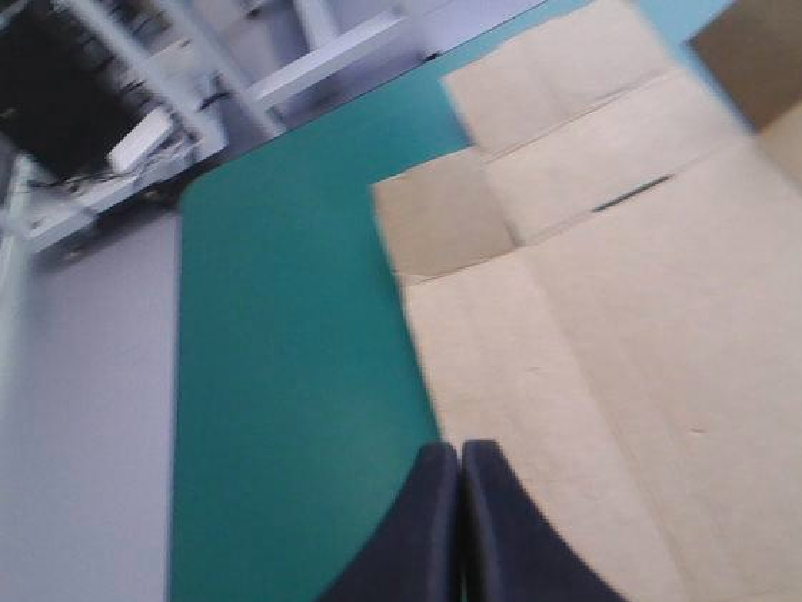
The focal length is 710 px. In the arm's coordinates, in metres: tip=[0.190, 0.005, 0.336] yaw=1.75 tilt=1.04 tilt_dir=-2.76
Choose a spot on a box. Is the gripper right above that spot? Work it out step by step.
Box: at (672, 329)
Spot straight below the gripper: below the image
Error right in the image: about 0.047 m
Error up in the image: about 0.200 m
Image right, in the arm's axes = (cos(yaw), sin(yaw)) = (cos(1.75), sin(1.75)) = (-0.178, 0.984)
Image up, in the arm's axes = (-sin(yaw), cos(yaw)) = (-0.984, -0.178)
Move = error right * image right + error up * image up = 0.047 * (-0.178, 0.984) + 0.200 * (-0.984, -0.178) = (-0.205, 0.011) m
New position = tip + move = (0.190, 0.005) + (-0.205, 0.011) = (-0.015, 0.016) m
Length of the move = sqrt((-0.205)^2 + 0.011^2) = 0.205 m
Lined up (within 0.02 m)? 0.205 >= 0.02, so no
